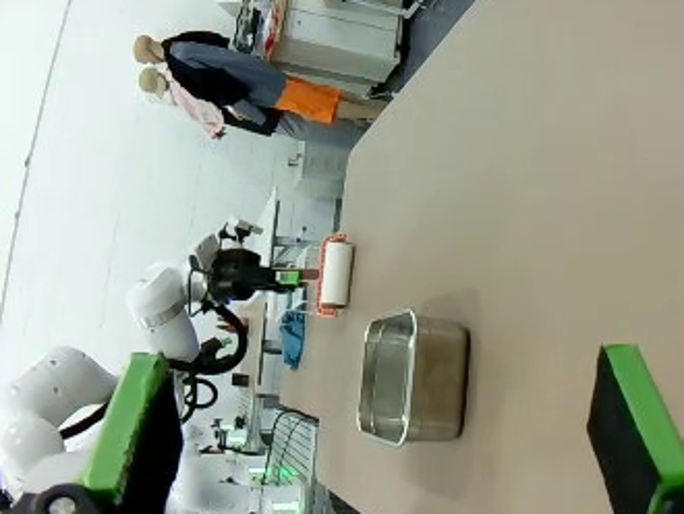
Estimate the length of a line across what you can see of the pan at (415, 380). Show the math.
Real size: about 11.5 cm
Opposite edges: (409, 443), (420, 315)
Size in pixels = sqrt((420 - 409)^2 + (443 - 315)^2) = 128 px
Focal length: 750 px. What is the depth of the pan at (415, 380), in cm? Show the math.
Depth = focal length * real size / size in pixels = 750 * 11.5 / 128 = 67.4 cm
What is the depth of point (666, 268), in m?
0.417
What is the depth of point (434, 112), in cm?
90.8
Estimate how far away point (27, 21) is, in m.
4.406
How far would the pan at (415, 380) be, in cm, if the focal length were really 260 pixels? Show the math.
Depth = focal length * real size / size in pixels = 260 * 11.5 / 128 = 23.4 cm
